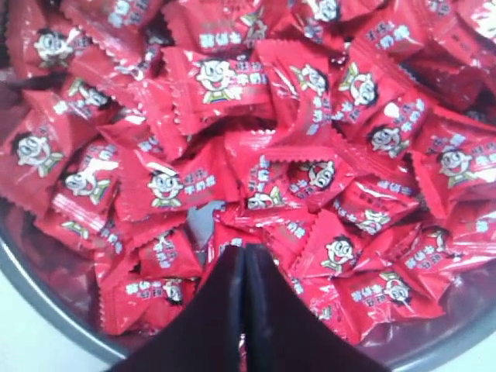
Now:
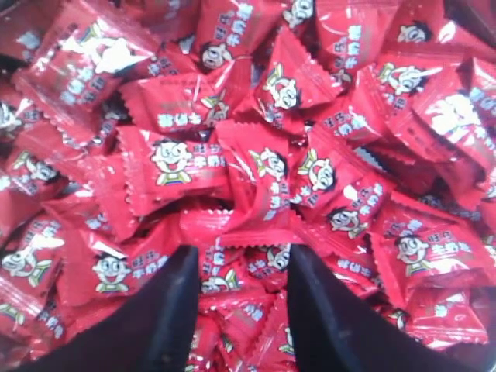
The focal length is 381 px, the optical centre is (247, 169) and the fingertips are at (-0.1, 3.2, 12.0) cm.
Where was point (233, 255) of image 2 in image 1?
[277, 172]
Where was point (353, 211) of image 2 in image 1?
[395, 128]
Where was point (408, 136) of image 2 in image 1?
[453, 43]
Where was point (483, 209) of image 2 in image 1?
out of view
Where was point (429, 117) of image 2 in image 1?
[475, 21]
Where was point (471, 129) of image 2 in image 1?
out of view
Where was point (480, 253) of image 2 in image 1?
out of view
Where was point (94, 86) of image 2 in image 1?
[138, 5]
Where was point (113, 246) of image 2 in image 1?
[165, 164]
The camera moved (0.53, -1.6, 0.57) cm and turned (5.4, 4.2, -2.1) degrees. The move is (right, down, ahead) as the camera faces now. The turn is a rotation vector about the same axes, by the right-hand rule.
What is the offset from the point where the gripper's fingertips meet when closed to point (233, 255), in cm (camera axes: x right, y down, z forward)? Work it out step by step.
Match in image 1: (277, 172)
Lens distortion: small
With the camera's turn undone = (277, 172) rotated by (-5.4, -4.2, 2.1) degrees = (248, 209)
Shift in y = 209 − 255 = -46 px
Pixels from centre = 209 − 169 = 40 px
Depth = (focal length × move down − pixels from centre × move ahead) / shift = (381 × (-1.6) − 40 × 0.57) / (-46) = (-609.6 − 22.8) / (-46) = -632.4 / (-46) = 13.7 cm
Right of the camera = (x − centre x) × depth / focal length = (233 − 247) × 13.7 / 381 = -0.5 cm
Down from the camera = (y − centre y) × depth / focal length = (255 − 169) × 13.7 / 381 = 3.1 cm
From the fingertips = (right, down, depth) − fingertips = (-0.5, 3.1, 13.7) − (-0.1, 3.2, 12.0) = (-0.4, -0.1, 1.7) cm
Is that point where the fingertips would close? no
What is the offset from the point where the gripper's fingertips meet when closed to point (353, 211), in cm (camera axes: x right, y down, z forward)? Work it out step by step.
Match in image 1: (395, 128)
Lens distortion: small
With the camera's turn undone = (395, 128) rotated by (-5.4, -4.2, 2.1) degrees = (364, 169)
Shift in y = 169 − 211 = -42 px
Pixels from centre = 169 − 169 = 0 px
Depth = (focal length × move down − pixels from centre × move ahead) / shift = (381 × (-1.6) − 0 × 0.57) / (-42) = (-609.6 − 0) / (-42) = -609.6 / (-42) = 14.5 cm
Right of the camera = (x − centre x) × depth / focal length = (353 − 247) × 14.5 / 381 = 4.0 cm
Down from the camera = (y − centre y) × depth / focal length = (211 − 169) × 14.5 / 381 = 1.6 cm
From the fingertips = (right, down, depth) − fingertips = (4.0, 1.6, 14.5) − (-0.1, 3.2, 12.0) = (4.1, -1.6, 2.5) cm
Is that point where the fingertips would close? no
